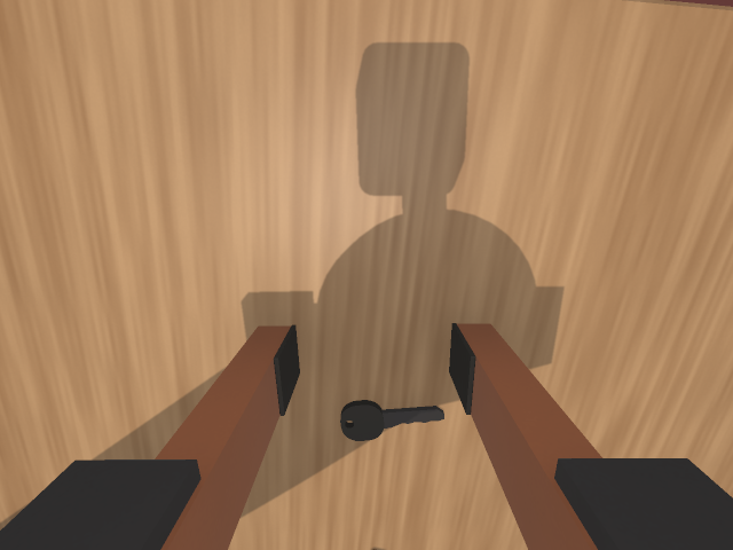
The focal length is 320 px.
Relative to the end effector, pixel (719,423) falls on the right.
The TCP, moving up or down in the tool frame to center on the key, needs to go 1.3 inches down.
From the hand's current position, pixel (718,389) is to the right.
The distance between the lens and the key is 5.4 inches.
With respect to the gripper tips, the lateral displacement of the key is 0.1 inches to the right.
